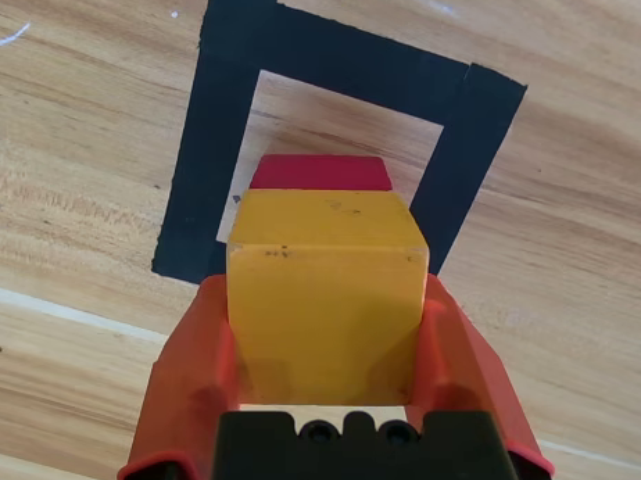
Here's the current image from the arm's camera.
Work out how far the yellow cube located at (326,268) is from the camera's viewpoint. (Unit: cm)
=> 11.0 cm
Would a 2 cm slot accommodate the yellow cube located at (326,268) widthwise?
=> No
